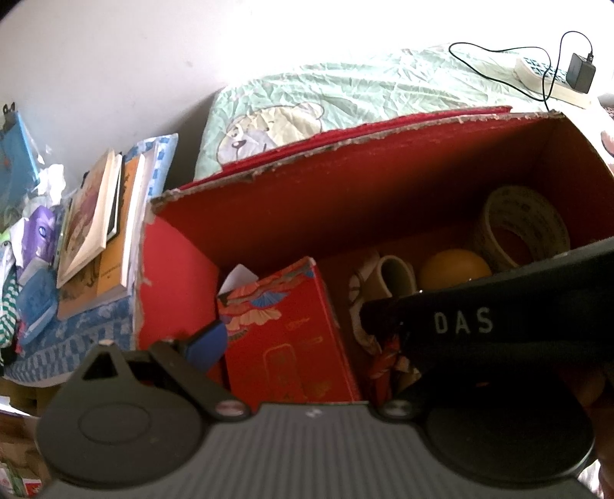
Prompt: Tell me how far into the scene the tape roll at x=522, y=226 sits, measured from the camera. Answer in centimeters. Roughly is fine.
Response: About 21cm.

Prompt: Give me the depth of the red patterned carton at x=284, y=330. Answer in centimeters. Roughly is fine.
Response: About 18cm.

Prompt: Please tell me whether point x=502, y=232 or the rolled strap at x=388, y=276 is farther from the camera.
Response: I'd go with point x=502, y=232.

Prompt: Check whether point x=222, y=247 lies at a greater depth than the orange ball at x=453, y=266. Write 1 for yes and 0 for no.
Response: 1

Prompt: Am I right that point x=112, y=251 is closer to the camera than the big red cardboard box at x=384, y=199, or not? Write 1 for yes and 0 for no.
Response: 0

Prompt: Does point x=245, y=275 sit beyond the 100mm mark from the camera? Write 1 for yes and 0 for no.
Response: 1

